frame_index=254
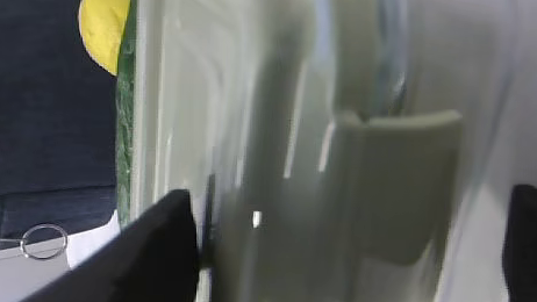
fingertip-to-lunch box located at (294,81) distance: 46 mm.
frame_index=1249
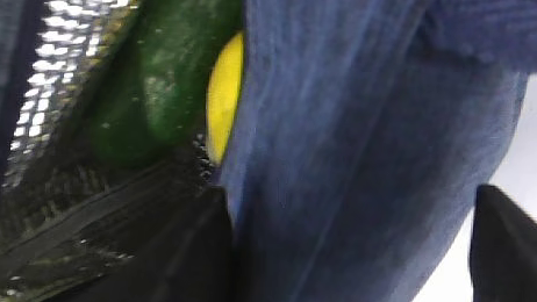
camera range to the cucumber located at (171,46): 179 mm.
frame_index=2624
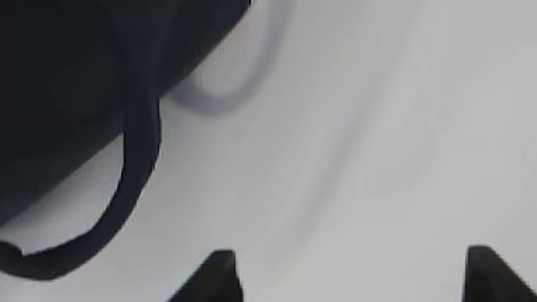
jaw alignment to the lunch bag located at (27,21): 123 mm left, 6 mm up.
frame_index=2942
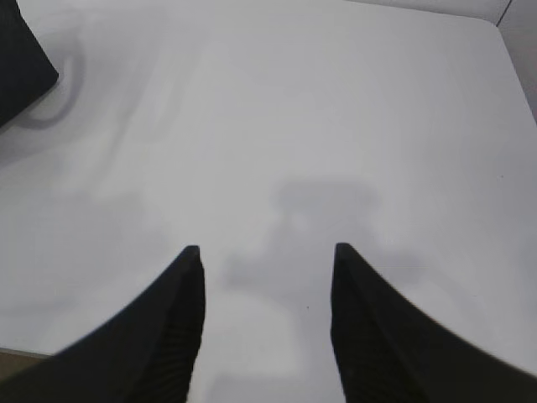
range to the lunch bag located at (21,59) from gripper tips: 448 mm.
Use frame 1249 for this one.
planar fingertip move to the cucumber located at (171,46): 54 mm left, 16 mm up.
